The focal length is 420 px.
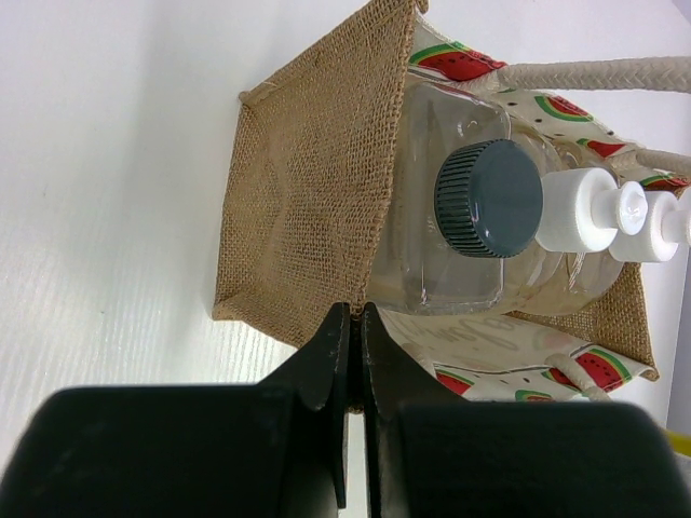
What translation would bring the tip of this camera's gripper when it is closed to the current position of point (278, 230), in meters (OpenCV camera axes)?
(-0.034, -0.033, 0.044)

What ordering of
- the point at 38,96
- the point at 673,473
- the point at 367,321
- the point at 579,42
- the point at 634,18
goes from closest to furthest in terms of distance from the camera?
the point at 673,473
the point at 367,321
the point at 38,96
the point at 579,42
the point at 634,18

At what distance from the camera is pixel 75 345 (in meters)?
0.22

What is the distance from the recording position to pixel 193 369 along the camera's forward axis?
24.9 cm

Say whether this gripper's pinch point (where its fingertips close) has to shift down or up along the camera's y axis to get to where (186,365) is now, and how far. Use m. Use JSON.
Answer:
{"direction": "down", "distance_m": 0.043}

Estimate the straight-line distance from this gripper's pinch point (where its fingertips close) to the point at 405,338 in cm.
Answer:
7.2

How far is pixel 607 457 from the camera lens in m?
0.03

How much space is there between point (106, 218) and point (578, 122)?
23.8cm

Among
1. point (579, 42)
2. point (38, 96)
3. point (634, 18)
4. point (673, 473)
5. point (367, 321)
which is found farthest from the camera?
point (634, 18)

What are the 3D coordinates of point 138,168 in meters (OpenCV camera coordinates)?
(-0.117, -0.050, 0.230)

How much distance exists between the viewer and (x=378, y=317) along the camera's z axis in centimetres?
12.8

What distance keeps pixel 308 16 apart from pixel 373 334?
0.820 feet

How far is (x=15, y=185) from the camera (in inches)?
7.97

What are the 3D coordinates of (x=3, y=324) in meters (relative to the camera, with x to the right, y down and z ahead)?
(-0.168, 0.031, 0.202)

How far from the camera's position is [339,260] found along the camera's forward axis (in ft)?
0.47

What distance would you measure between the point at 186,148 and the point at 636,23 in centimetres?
55.6

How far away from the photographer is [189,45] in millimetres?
242

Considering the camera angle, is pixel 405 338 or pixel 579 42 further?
pixel 579 42

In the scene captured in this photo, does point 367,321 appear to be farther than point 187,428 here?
Yes

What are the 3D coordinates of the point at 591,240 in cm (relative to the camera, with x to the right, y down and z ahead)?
(8.4, -0.7, 14.6)

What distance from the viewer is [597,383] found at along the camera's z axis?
21.7 cm

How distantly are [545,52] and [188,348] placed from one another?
0.42 metres

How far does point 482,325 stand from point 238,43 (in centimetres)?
22.6

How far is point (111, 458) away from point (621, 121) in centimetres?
59.9

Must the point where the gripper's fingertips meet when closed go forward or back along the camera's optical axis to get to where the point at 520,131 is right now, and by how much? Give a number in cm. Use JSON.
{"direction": "forward", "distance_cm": 2.6}

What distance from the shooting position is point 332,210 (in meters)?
0.15
